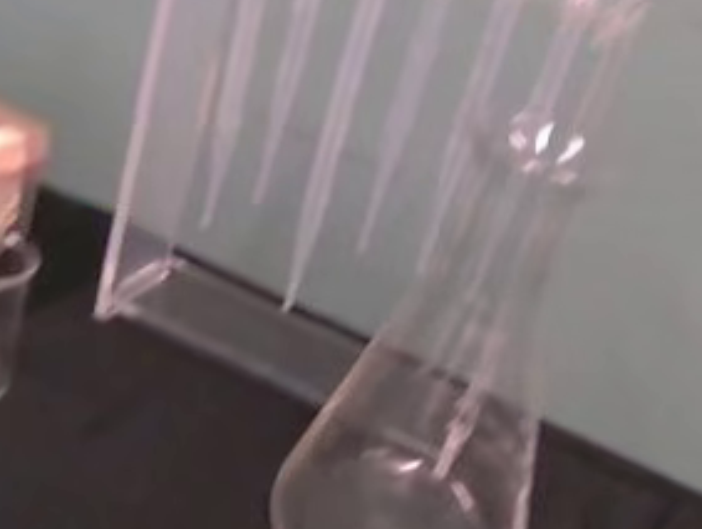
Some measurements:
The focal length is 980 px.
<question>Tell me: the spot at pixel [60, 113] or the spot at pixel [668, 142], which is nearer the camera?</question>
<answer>the spot at pixel [668, 142]</answer>
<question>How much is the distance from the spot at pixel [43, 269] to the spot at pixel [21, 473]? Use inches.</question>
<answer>5in</answer>
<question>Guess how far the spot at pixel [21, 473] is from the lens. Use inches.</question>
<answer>13in</answer>
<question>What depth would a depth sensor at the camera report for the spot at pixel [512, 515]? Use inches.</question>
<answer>12in</answer>
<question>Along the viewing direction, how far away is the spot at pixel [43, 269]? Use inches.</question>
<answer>17in</answer>
